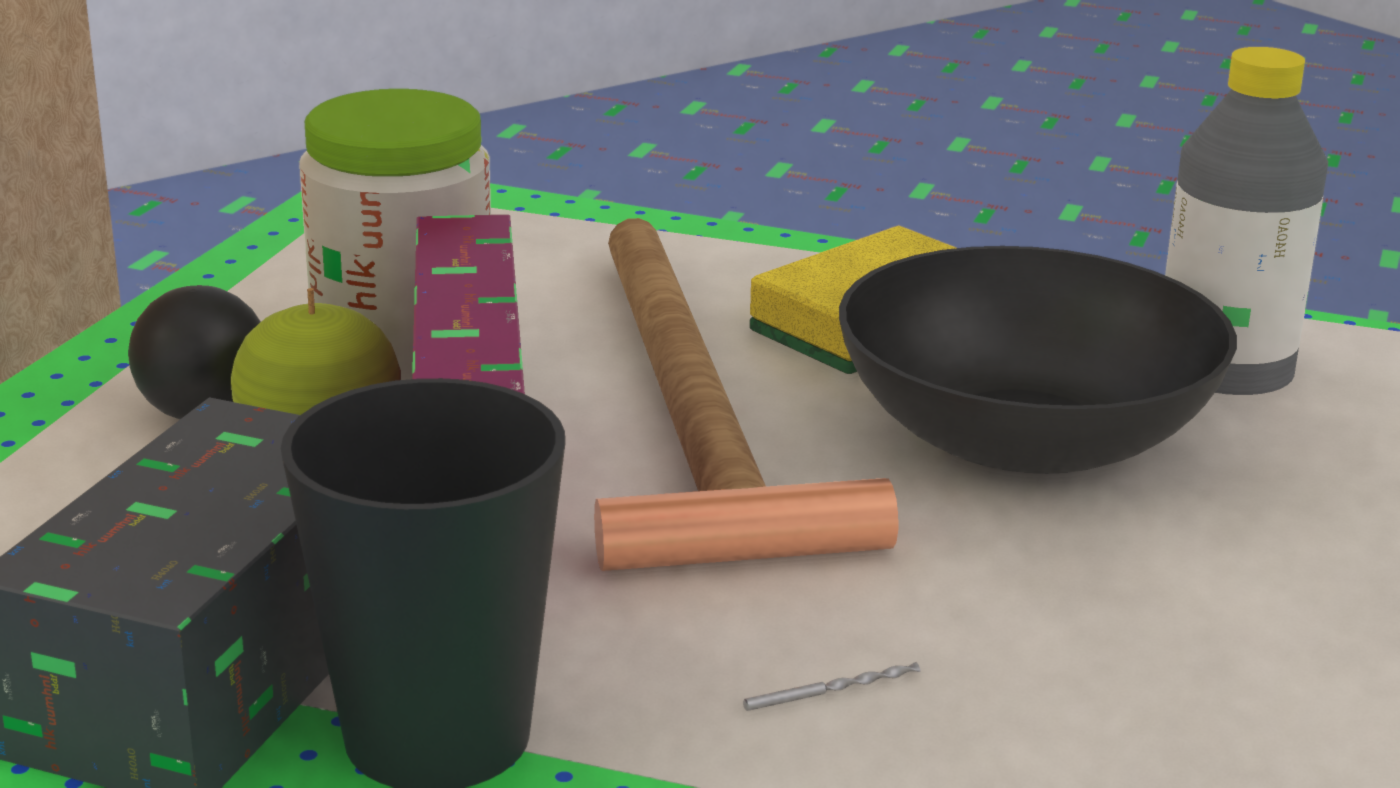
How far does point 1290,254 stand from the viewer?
0.89 m

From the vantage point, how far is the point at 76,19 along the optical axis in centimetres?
118.7

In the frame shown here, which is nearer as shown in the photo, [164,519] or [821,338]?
[164,519]

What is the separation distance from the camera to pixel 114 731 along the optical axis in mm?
639

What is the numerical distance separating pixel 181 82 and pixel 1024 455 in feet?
10.00

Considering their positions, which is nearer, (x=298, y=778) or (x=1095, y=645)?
(x=298, y=778)

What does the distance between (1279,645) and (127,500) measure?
397 millimetres

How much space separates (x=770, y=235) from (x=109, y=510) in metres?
0.47

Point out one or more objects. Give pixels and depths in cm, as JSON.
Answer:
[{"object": "cup", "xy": [429, 572], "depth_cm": 60.6}, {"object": "ball", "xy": [188, 347], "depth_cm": 84.0}]

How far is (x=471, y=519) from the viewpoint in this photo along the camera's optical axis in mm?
600

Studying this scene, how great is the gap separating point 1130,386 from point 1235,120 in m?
0.12

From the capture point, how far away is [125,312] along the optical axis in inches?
38.32

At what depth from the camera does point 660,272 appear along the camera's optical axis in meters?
0.96

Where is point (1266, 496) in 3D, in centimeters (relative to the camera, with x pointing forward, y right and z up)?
(83.4, 22.5, -4.1)

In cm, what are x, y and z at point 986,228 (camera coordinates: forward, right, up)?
(352.7, 48.2, 27.8)

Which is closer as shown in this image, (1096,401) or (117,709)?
(117,709)

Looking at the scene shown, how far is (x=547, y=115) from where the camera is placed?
13.153 feet

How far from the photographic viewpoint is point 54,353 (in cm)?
93.2
